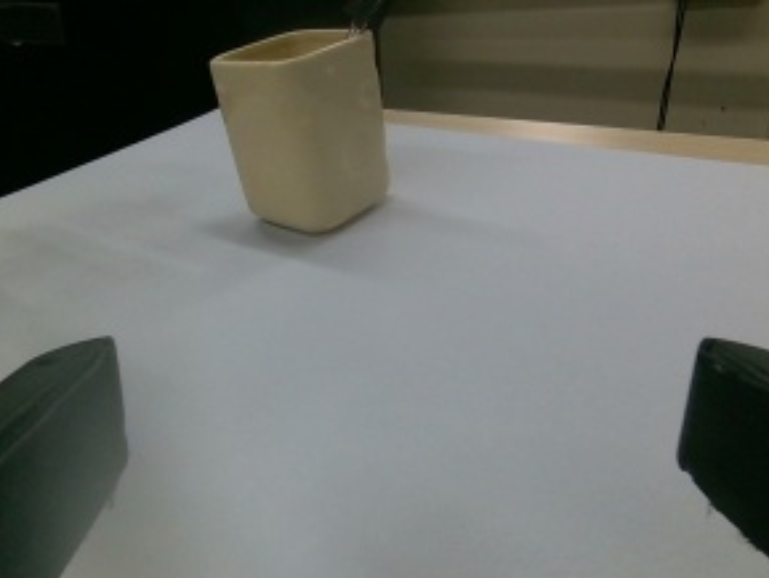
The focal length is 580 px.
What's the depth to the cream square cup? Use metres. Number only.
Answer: 0.317
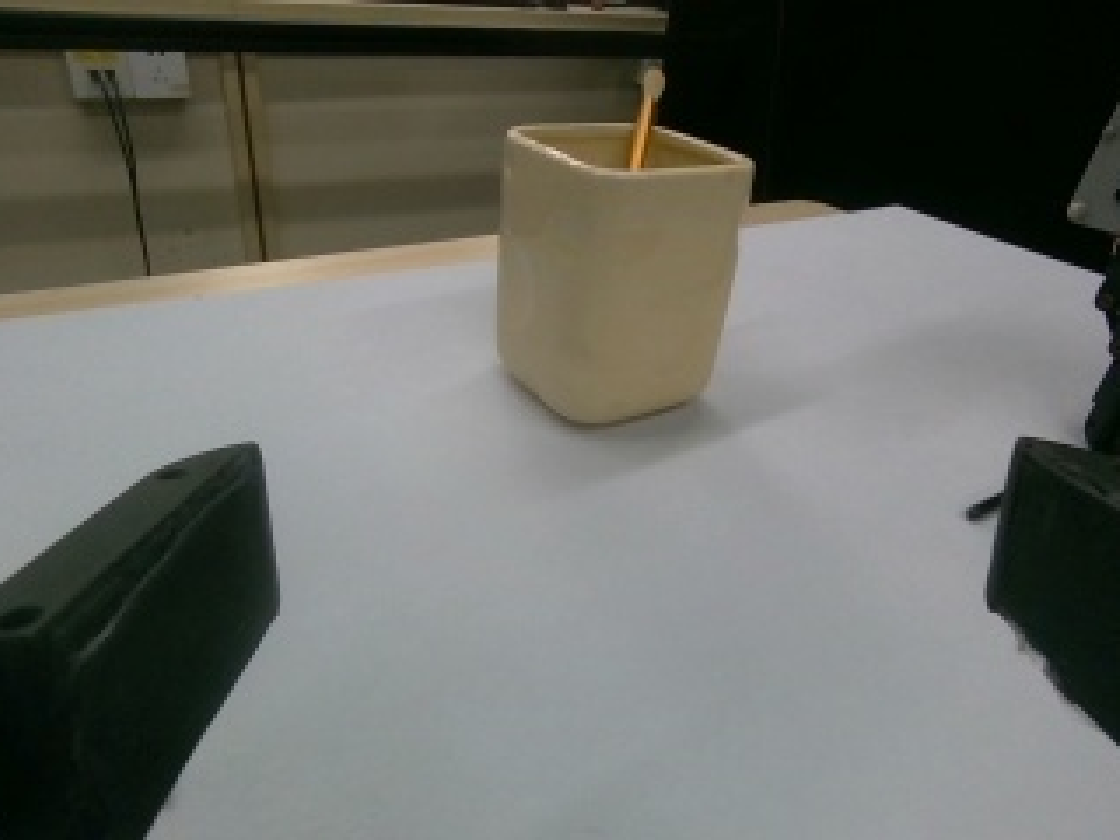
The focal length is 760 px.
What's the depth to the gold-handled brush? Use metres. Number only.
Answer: 0.337
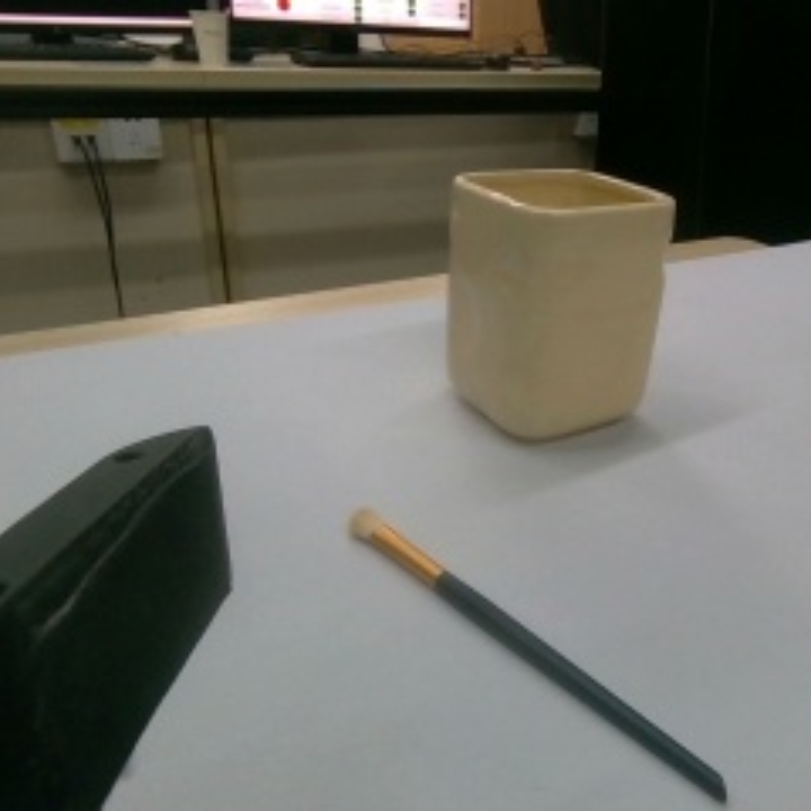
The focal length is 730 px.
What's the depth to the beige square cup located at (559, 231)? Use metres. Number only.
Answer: 0.290
